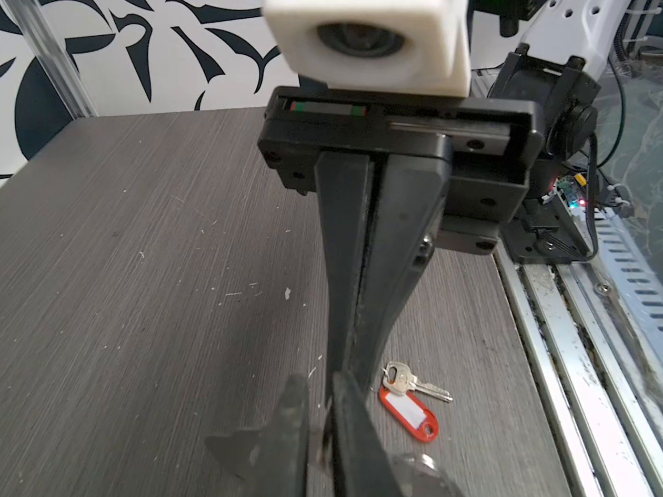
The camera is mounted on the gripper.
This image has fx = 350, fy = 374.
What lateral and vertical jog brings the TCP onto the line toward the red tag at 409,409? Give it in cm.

7.2 cm right and 16.6 cm down

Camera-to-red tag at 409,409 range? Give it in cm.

roughly 26.6 cm

